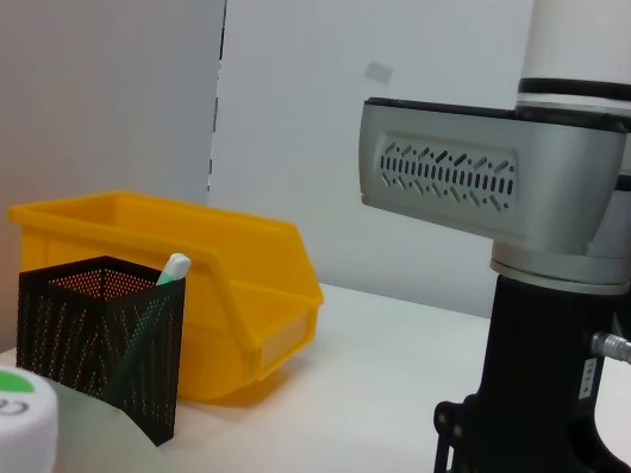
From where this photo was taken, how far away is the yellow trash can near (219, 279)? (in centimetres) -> approximately 49.0 centimetres
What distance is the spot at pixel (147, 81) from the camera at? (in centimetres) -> approximately 75.5 centimetres
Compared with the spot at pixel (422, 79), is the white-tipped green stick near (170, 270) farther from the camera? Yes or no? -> no
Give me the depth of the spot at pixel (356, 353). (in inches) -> approximately 26.4 inches
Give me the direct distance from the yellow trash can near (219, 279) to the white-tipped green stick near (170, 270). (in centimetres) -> approximately 5.5 centimetres
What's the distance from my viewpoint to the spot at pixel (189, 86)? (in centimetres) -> approximately 83.7 centimetres
